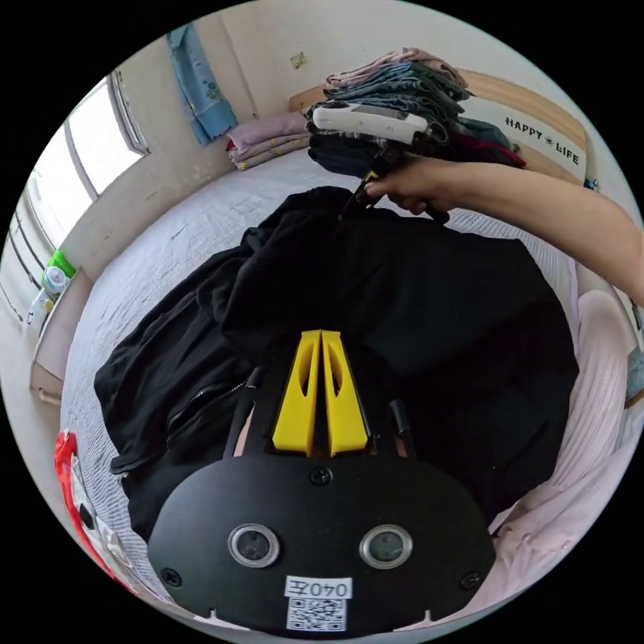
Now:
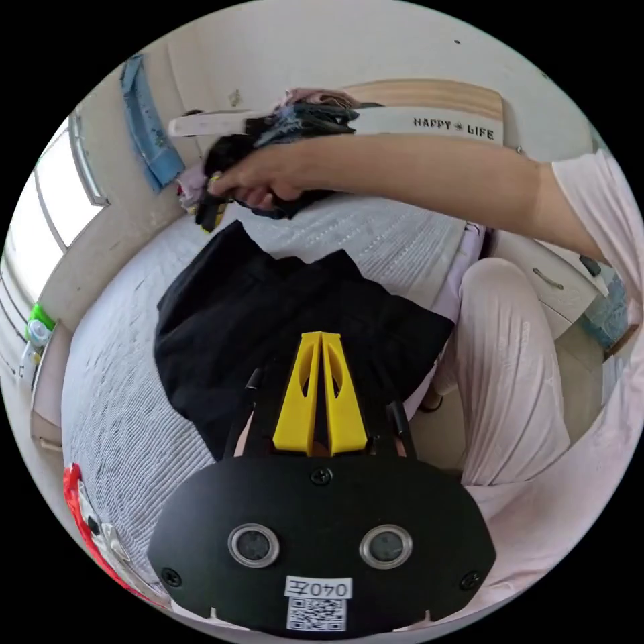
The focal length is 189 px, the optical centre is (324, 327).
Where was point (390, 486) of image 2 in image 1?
on the gripper
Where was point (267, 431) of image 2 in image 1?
on the gripper
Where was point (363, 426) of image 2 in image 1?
on the gripper
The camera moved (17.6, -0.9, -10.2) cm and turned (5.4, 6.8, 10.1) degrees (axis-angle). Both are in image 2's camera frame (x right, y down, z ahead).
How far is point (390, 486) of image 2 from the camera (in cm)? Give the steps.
Same point in image 1: it moves with the camera, so can't triangulate
Estimated depth ≈ 4.2 cm
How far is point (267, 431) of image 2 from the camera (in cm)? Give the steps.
Same point in image 1: it moves with the camera, so can't triangulate
Estimated depth ≈ 6.3 cm
